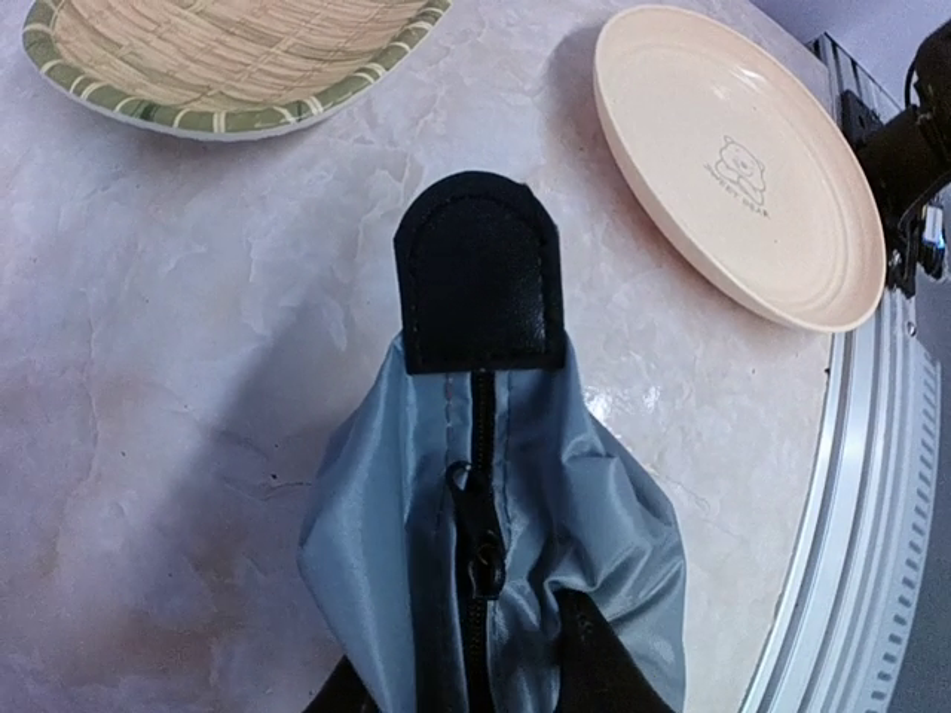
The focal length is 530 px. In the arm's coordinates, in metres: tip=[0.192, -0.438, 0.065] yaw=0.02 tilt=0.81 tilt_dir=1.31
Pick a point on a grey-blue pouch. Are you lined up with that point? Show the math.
Grey-blue pouch: at (494, 568)
Spot straight below the gripper: (483, 617)
Gap right in the picture: about -0.003 m
Gap up in the picture: about 0.011 m
Picture right, in the arm's axes = (cos(yaw), sin(yaw)) = (cos(0.02), sin(0.02)) = (1.000, 0.020)
Picture up, in the arm's axes = (-sin(yaw), cos(yaw)) = (-0.020, 1.000)
Move = gap right * picture right + gap up * picture up = -0.003 * (1.000, 0.020) + 0.011 * (-0.020, 1.000) = (-0.003, 0.011) m
Goal = tip + move = (0.192, -0.438) + (-0.003, 0.011) = (0.189, -0.427) m
Distance to move = sqrt((-0.003)^2 + 0.011^2) = 0.011 m
Lined up (within 0.02 m)? 0.011 < 0.02, so yes
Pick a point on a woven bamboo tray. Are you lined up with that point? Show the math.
Woven bamboo tray: at (223, 70)
Spot straight below the gripper: (483, 617)
Gap right in the picture: about -0.087 m
Gap up in the picture: about 0.180 m
Picture right, in the arm's axes = (cos(yaw), sin(yaw)) = (cos(0.02), sin(0.02)) = (1.000, 0.020)
Picture up, in the arm's axes = (-sin(yaw), cos(yaw)) = (-0.020, 1.000)
Move = gap right * picture right + gap up * picture up = -0.087 * (1.000, 0.020) + 0.180 * (-0.020, 1.000) = (-0.091, 0.178) m
Goal = tip + move = (0.192, -0.438) + (-0.091, 0.178) = (0.101, -0.260) m
Distance to move = sqrt((-0.091)^2 + 0.178^2) = 0.200 m
Lined up (within 0.02 m)? 0.200 >= 0.02, so no
